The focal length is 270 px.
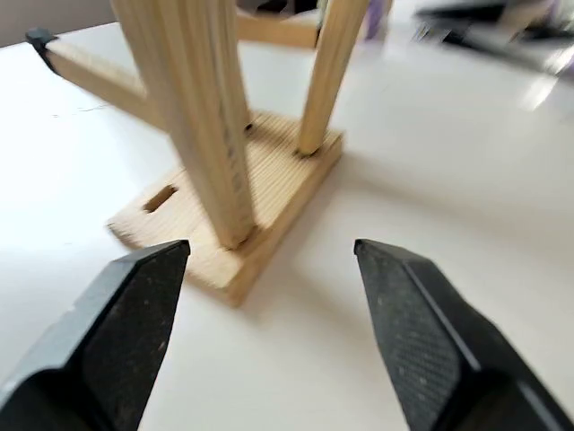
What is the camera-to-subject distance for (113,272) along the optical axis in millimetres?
68

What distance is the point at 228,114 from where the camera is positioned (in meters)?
0.134

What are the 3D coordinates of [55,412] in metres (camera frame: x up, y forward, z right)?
(-0.035, 0.051, -0.043)

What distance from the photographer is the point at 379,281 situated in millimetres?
82

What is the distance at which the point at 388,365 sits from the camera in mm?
77

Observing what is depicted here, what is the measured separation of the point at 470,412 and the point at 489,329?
0.017 m

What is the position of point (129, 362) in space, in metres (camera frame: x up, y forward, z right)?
(-0.031, 0.064, -0.035)

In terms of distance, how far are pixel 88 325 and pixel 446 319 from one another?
0.073 meters

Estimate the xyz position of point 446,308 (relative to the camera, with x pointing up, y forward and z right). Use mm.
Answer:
(-16, 58, 35)

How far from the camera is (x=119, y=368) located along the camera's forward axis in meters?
0.061

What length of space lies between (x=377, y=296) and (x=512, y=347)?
1.42 inches

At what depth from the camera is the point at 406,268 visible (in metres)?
0.068

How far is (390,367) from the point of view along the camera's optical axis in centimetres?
7.5

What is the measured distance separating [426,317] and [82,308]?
0.075 meters

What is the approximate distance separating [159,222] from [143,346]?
16.8cm

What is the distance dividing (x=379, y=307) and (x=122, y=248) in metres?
0.226

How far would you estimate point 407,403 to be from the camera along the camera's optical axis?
6.7 cm

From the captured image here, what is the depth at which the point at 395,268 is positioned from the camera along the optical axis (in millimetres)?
72
